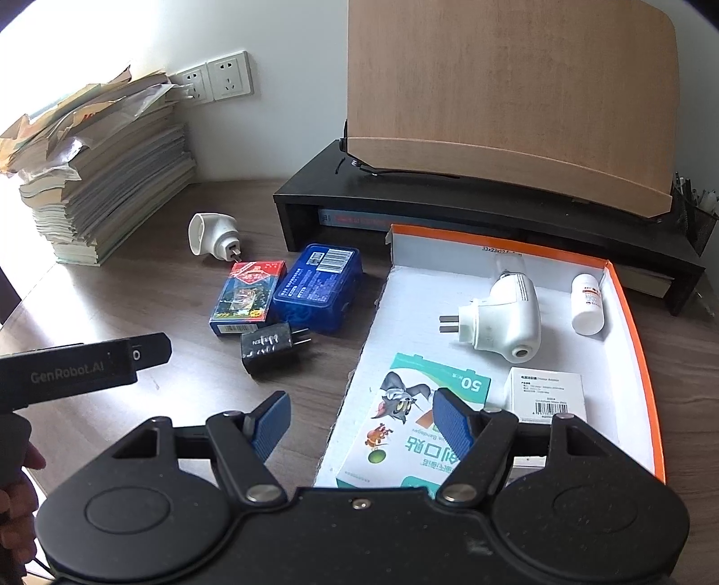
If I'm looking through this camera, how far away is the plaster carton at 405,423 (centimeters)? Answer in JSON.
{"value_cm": 19.5}
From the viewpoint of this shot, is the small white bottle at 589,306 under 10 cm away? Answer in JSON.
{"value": false}
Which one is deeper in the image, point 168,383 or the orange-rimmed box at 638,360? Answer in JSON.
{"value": "point 168,383"}
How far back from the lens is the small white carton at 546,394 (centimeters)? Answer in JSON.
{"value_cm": 20.1}
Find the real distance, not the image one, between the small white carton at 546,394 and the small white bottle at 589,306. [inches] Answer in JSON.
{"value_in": 4.2}
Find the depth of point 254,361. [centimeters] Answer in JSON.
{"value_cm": 25.8}
